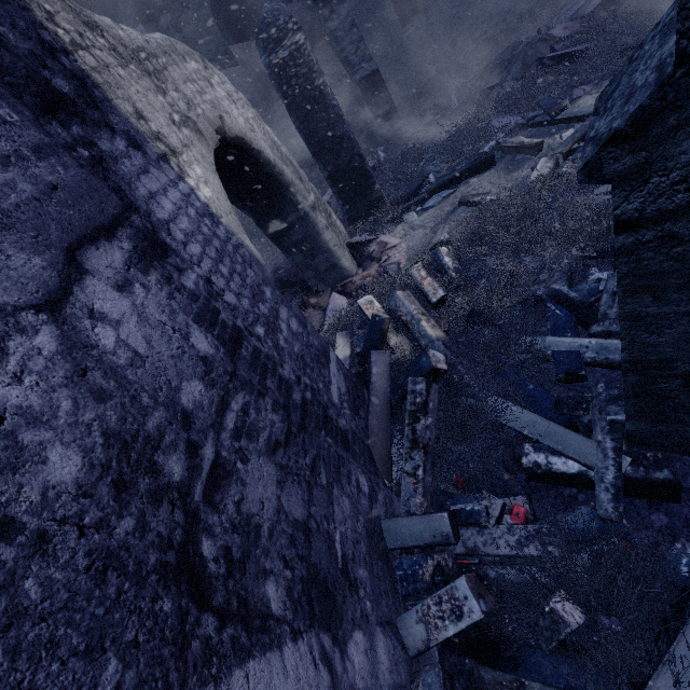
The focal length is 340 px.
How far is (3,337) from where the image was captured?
3.34 feet

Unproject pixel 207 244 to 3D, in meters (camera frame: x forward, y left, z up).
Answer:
(2.28, 0.91, 0.66)

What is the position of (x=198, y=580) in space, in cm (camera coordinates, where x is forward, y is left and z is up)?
(122, 52, -83)

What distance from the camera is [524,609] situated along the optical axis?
6.65 ft

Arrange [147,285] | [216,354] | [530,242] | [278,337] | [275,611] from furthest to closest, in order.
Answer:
[530,242] > [278,337] > [216,354] > [147,285] > [275,611]

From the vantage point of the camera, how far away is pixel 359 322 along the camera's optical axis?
4637 mm

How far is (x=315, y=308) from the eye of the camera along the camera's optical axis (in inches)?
241

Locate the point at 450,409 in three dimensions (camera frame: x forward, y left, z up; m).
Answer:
(3.10, -0.95, -0.58)

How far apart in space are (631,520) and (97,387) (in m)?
3.06

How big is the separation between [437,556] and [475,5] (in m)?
13.1

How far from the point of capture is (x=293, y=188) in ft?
17.1

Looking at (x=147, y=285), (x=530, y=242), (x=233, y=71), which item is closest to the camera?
(x=147, y=285)

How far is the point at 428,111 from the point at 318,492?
10.0 metres

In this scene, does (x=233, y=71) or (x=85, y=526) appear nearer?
(x=85, y=526)

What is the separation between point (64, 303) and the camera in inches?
48.6

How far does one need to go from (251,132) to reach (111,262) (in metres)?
3.80

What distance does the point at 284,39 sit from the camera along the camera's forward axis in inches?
250

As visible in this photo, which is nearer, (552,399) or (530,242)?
(552,399)

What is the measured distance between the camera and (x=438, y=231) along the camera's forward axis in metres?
5.78

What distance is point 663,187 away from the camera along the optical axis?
1.20 meters

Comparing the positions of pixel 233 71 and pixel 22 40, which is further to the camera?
pixel 233 71

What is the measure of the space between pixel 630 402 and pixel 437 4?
11.9m

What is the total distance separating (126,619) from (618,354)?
3407 millimetres
